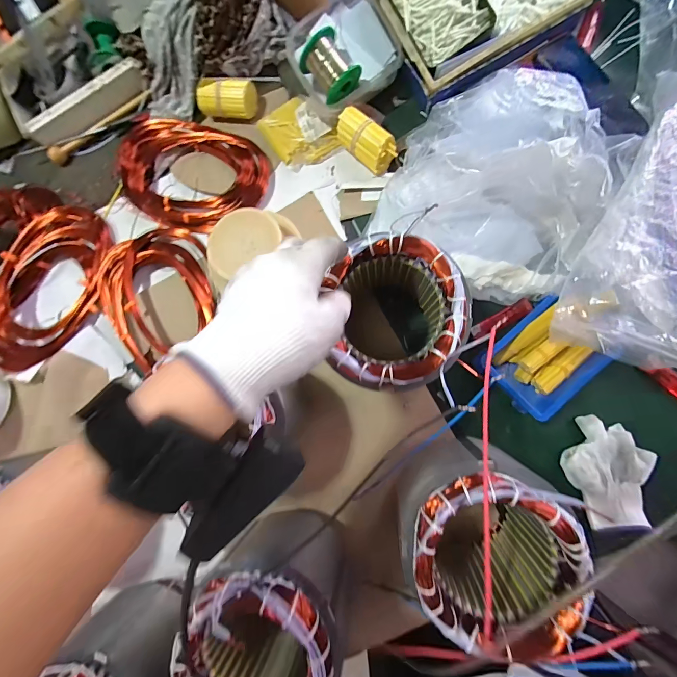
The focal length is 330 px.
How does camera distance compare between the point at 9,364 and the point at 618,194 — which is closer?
the point at 618,194

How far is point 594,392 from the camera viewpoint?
0.421 metres

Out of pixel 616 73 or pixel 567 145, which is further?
pixel 616 73

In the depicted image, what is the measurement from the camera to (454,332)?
28.1 centimetres

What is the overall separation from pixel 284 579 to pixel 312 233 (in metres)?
0.437

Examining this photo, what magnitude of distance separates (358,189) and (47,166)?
1.748 ft

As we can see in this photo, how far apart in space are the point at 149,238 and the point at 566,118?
57.0 centimetres

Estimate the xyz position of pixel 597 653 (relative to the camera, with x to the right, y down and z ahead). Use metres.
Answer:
(0.197, 0.240, 0.249)

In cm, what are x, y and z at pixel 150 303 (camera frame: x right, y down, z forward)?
(-29.2, -5.5, 50.9)

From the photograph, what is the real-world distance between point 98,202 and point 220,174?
8.74 inches

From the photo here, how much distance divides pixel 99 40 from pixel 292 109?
31.9 cm

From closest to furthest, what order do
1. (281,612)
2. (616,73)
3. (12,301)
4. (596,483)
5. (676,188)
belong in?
(281,612), (676,188), (596,483), (616,73), (12,301)

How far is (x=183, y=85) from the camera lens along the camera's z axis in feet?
1.624

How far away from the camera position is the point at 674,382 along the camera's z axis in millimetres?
397

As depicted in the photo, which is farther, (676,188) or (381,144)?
(381,144)

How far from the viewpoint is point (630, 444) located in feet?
1.287

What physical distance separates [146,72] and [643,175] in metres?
0.659

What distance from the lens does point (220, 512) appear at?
0.525ft

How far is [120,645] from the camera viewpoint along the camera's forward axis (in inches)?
13.72

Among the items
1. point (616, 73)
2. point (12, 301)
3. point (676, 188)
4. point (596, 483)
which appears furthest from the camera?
point (12, 301)

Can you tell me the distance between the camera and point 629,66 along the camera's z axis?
0.429m

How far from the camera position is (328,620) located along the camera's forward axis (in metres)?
0.302

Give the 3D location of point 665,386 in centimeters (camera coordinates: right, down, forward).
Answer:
(40.1, 5.8, 40.2)
